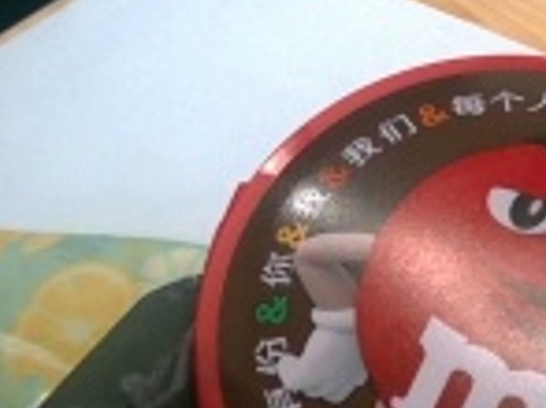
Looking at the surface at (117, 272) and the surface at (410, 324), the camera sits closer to the surface at (410, 324).
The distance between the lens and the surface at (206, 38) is 0.462 m.
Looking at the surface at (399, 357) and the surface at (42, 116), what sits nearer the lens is the surface at (399, 357).
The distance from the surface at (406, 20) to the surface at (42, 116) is 0.194 m.
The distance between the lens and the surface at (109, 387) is 0.075 m.
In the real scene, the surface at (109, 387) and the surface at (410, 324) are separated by 0.028 m, point to point.
